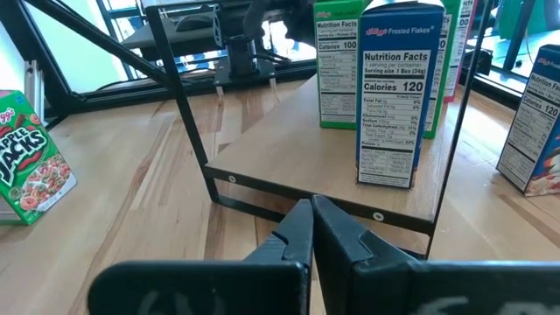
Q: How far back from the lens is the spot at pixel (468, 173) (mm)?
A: 287 mm
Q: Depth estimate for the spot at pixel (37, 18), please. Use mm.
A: 496 mm
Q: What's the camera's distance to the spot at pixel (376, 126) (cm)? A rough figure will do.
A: 19 cm
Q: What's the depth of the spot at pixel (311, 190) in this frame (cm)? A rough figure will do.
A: 22 cm
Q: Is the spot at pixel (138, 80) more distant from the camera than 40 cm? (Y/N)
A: Y
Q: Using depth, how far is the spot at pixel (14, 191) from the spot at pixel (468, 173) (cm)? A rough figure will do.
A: 45 cm
